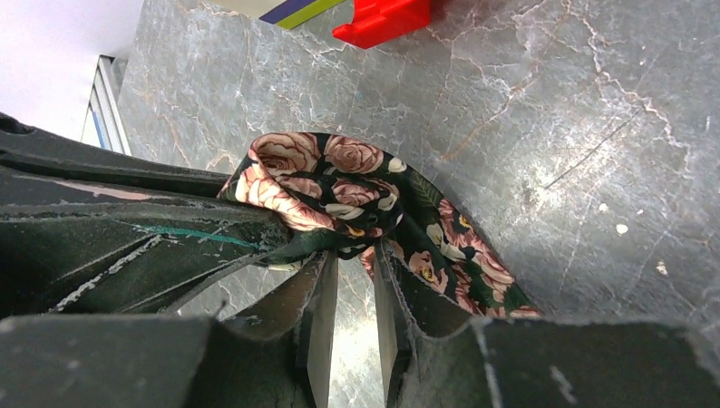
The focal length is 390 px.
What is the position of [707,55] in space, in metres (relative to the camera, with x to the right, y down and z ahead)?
(0.086, -0.037, 0.096)

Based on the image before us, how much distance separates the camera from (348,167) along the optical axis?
5.45 inches

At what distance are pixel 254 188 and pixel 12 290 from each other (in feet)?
0.235

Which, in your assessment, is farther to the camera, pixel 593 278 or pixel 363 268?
pixel 363 268

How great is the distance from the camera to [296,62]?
208mm

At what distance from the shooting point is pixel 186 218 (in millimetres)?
110

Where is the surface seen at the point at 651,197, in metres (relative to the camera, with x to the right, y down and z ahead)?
(0.078, -0.002, 0.105)

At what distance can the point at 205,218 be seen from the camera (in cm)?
11.1

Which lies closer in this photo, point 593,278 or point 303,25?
point 593,278

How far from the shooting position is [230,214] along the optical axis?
0.114 meters

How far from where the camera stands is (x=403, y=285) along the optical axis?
0.097 m

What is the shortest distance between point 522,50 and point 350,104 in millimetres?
80

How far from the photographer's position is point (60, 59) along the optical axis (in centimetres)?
45.3

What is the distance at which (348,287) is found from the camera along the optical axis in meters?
0.186

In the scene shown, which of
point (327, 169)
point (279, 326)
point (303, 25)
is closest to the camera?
point (279, 326)

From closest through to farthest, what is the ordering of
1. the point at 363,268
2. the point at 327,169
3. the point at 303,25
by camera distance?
1. the point at 327,169
2. the point at 363,268
3. the point at 303,25

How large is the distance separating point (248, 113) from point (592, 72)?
0.625 feet

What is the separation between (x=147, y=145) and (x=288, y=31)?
9.02 inches

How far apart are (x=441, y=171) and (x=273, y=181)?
6.8cm

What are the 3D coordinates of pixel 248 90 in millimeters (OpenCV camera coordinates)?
(-69, -71, 242)

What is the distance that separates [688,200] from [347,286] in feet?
0.431

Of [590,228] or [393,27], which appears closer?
[590,228]

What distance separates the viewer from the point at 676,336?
33mm
